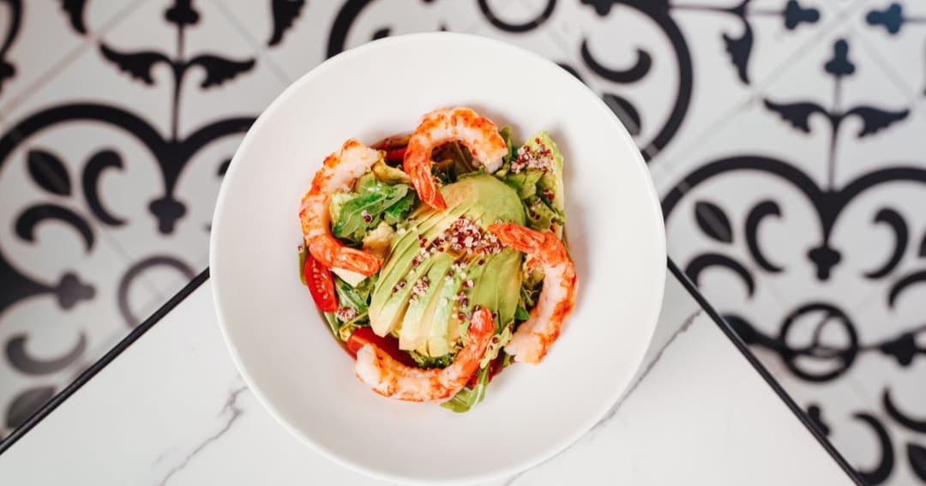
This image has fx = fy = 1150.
Q1. The white ceramic bowl at pixel (309, 345) is how far from the point at (898, 175) (mm)? Tell me briefly.
A1. Straight line: 500 millimetres.

Q2. The cooked shrimp at pixel (426, 380) vs the point at (898, 175): is the first one nearer the camera? Write 1 for yes and 0 for no.
A2. 1

Q3. How much further away from here is the point at (153, 155) than the cherry tomato slice at pixel (380, 344) (mm)? Tell me briefly.
A3. Estimated 152 millimetres.

